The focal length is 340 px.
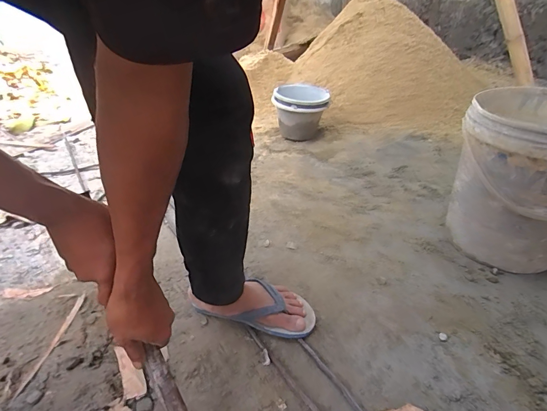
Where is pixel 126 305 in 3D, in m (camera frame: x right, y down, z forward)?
(-0.175, 0.120, 0.402)

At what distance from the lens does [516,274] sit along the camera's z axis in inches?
32.16

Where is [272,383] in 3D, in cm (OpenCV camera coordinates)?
(-0.1, 31.2, 59.0)

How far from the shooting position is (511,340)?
65.4 cm

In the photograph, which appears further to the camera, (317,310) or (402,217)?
(402,217)

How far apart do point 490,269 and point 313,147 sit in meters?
0.84

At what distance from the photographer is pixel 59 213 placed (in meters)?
0.37

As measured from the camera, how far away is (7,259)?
0.86 metres

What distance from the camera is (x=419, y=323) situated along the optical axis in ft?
2.27

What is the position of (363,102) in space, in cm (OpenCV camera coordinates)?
(43.9, -49.9, 164.2)

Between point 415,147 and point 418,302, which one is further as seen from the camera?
point 415,147

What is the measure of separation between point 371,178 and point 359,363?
733mm

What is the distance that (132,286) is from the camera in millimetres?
388

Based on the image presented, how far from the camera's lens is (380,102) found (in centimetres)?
160.7

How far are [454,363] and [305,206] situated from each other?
595 mm

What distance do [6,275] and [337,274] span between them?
801mm

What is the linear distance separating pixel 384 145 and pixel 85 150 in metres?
1.31

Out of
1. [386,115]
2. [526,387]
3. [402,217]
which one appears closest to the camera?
[526,387]

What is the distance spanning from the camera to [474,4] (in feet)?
7.46

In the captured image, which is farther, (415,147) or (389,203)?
(415,147)

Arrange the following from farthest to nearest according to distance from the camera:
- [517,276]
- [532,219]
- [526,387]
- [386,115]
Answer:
[386,115], [517,276], [532,219], [526,387]

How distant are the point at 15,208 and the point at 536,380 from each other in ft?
2.64

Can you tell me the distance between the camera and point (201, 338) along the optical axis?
0.68m
